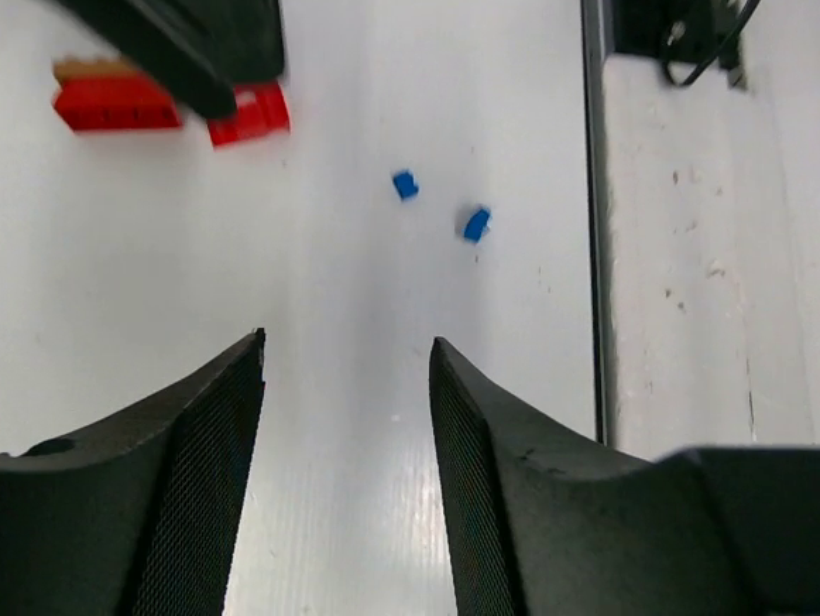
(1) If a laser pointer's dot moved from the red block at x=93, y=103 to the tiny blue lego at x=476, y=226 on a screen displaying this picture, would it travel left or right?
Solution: right
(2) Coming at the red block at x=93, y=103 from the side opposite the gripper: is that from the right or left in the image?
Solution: left
